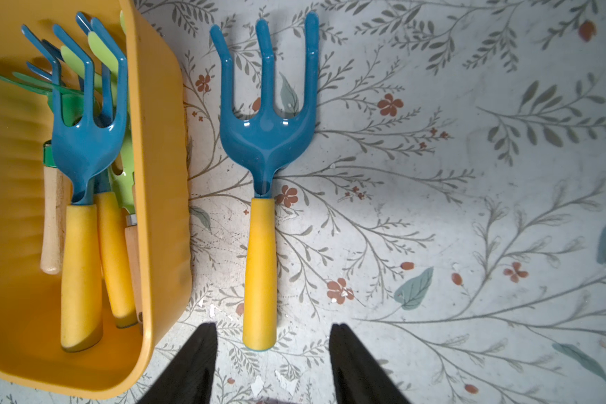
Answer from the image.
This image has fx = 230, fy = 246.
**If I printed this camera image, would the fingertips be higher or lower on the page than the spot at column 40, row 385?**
higher

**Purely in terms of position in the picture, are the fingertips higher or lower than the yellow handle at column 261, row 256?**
lower

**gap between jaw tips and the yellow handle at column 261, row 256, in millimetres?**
76 mm

